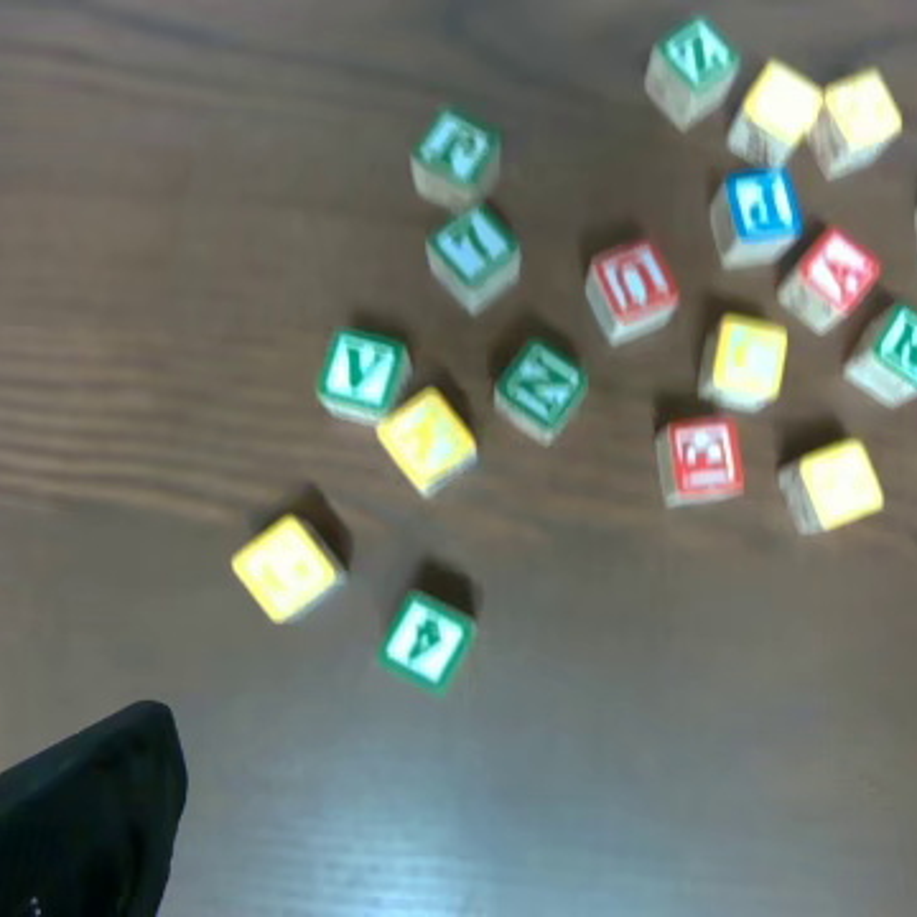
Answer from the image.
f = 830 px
Query: Looking at the wrist feed, should the fingers be moved up or down to point at the pale yellow-faced cube @ 780,110?
Result: up
Query: Left/right offset of the pale yellow-faced cube @ 780,110 with respect to the end effector?
Result: right: 9.4 cm
Query: teleop check: sideways distance from claw to the yellow cube @ 424,434?
Result: left: 6.1 cm
Query: How much farther forward along the tool axis is the pale yellow-faced cube @ 780,110 than the fingertips?
Result: about 33.9 cm
